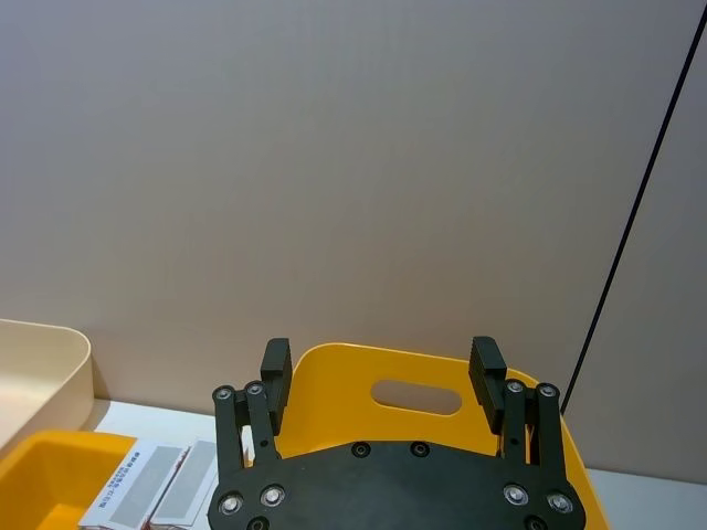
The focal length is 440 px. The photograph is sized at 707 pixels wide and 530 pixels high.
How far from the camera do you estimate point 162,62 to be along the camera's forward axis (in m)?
0.313

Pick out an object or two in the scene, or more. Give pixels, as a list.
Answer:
- thin black cable [624, 244]

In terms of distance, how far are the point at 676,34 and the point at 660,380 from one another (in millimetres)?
275

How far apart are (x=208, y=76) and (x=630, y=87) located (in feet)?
0.958

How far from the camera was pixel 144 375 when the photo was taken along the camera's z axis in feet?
1.445

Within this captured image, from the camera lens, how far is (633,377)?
0.377 meters

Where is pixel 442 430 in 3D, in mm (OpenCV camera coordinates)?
(78, 149, 389)

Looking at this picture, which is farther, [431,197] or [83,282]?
[83,282]

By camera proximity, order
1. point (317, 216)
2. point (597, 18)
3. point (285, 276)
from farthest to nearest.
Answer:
point (285, 276), point (317, 216), point (597, 18)

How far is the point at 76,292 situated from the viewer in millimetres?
407

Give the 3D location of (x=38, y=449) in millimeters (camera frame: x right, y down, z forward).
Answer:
(-230, 134, 312)

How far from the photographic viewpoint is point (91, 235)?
0.379 meters

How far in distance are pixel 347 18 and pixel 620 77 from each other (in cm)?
18.5

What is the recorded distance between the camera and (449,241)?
1.131 feet

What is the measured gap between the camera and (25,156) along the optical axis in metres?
0.356

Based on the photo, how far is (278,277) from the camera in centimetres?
37.5

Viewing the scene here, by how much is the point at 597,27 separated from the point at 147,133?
0.326m

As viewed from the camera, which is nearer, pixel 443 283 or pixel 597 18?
pixel 597 18
